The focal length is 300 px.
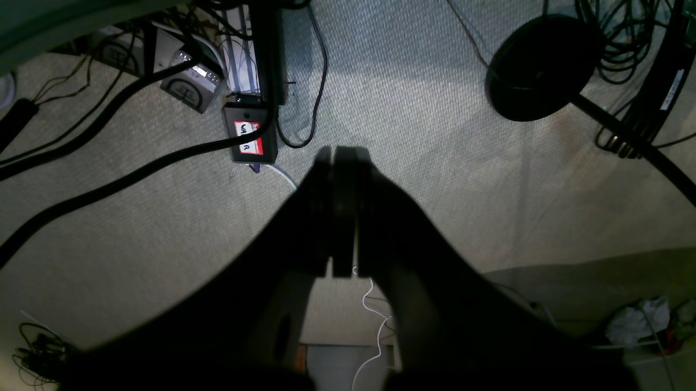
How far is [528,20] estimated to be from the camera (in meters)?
0.446

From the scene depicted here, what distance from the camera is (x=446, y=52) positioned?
0.465 meters

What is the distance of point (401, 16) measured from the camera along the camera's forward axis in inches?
17.07

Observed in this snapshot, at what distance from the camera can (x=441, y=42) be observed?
0.456 meters
